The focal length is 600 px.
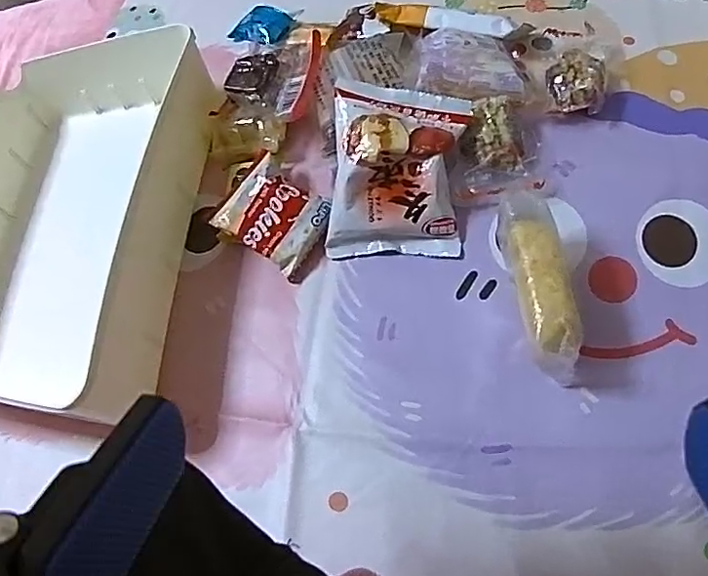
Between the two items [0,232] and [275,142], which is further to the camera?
[0,232]

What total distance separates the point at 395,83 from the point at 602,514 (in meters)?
0.322

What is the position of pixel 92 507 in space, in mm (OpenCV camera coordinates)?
(-43, 36, 86)

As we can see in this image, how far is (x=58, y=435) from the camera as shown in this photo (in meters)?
0.420

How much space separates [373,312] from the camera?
1.294 feet

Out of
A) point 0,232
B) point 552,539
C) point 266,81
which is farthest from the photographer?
point 0,232

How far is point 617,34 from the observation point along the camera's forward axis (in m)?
0.435

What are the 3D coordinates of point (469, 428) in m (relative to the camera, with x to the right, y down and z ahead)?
(0.068, 0.085, 0.349)

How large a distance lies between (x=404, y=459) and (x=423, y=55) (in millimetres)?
283

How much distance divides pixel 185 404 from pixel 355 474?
131 millimetres

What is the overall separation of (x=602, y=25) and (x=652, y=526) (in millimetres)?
397

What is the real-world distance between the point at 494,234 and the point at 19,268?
0.428 m

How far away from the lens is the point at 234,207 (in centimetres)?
41.6

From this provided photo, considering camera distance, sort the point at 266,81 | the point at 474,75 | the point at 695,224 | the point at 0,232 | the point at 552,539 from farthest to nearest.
the point at 0,232
the point at 266,81
the point at 474,75
the point at 695,224
the point at 552,539

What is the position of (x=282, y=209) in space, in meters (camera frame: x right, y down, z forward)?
(-0.050, -0.054, 0.413)

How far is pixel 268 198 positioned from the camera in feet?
1.356

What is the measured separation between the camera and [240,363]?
40.5 centimetres

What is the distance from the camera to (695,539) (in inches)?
11.24

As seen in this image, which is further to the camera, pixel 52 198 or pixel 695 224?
pixel 52 198

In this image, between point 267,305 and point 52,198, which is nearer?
point 267,305

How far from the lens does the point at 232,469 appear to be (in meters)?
0.378

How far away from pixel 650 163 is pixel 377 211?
0.655 ft

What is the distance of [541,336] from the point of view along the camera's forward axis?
29.9 centimetres
